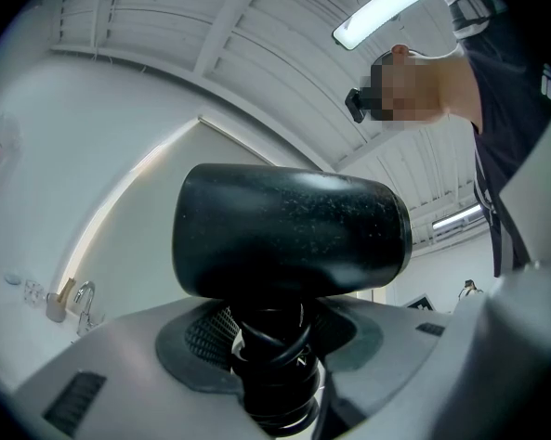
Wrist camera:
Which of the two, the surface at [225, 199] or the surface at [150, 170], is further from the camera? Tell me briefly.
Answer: Probably the surface at [150, 170].
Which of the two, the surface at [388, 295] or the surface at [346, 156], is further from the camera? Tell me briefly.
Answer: Probably the surface at [388, 295].
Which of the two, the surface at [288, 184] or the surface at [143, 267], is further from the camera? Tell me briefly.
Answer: Probably the surface at [143, 267].
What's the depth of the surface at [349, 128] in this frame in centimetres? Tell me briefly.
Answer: Roughly 144.7 cm from the viewpoint.
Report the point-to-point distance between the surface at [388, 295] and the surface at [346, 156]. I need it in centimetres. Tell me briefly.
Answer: Looks like 300.7 cm.
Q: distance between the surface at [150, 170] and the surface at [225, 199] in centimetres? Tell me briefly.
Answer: I get 119.2 cm.
